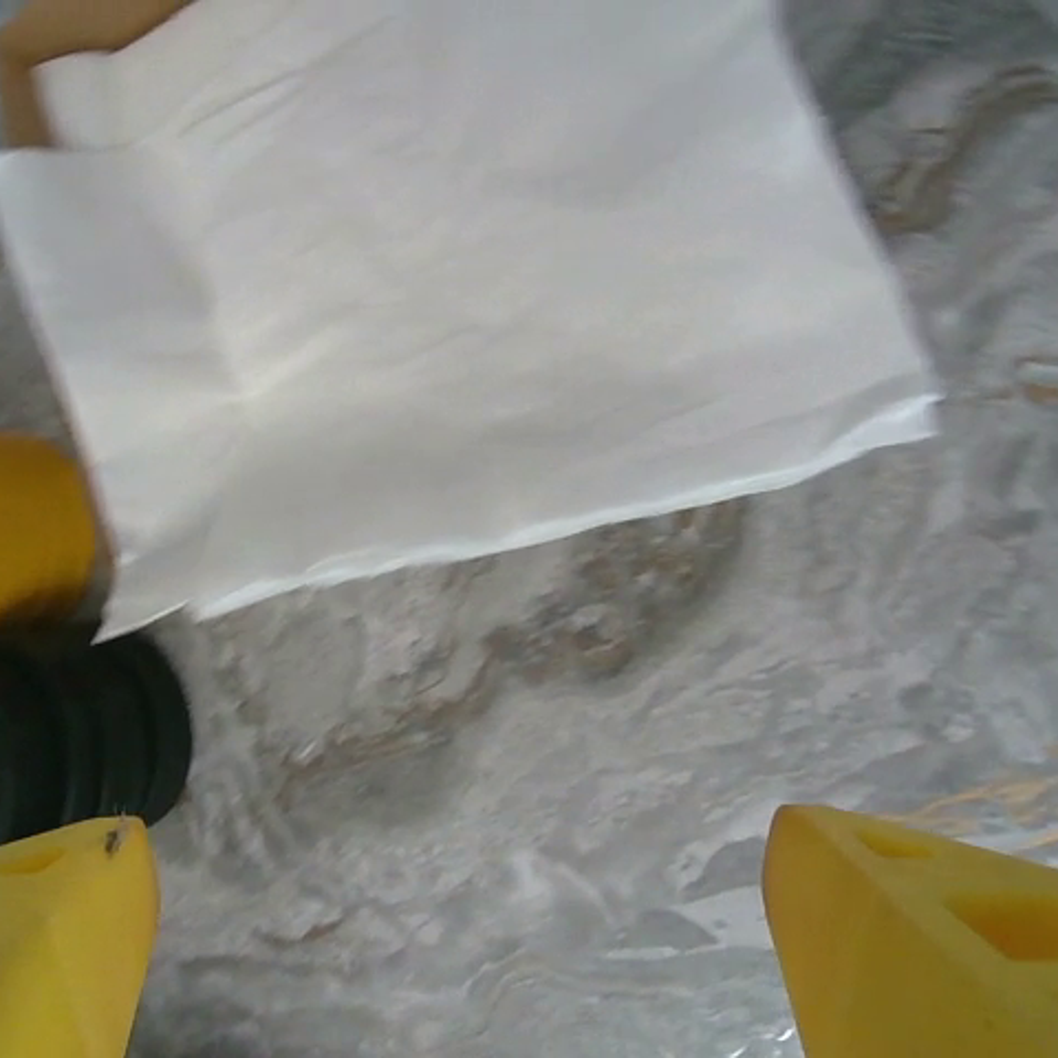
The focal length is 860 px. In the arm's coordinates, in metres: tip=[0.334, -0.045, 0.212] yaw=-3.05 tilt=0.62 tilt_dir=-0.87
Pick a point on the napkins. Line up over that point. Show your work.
Napkins: pixel (448, 265)
Spot straight below the gripper: (688, 665)
Offset right in the image ≈ -0.064 m
Offset up in the image ≈ 0.126 m
Image right, in the arm's axes = (cos(yaw), sin(yaw)) = (cos(-3.05), sin(-3.05)) = (-0.996, -0.091)
Image up, in the arm's axes = (-sin(yaw), cos(yaw)) = (0.091, -0.996)
Move = offset right · image right + offset up · image up = -0.064 · (-0.996, -0.091) + 0.126 · (0.091, -0.996) = (0.075, -0.120) m
Target = tip + move = (0.334, -0.045) + (0.075, -0.120) = (0.409, -0.165) m
Length of the move = √(0.075² + (-0.120)²) = 0.142 m
Lined up before moving (within 0.02 m)? 0.142 ≥ 0.02, so no
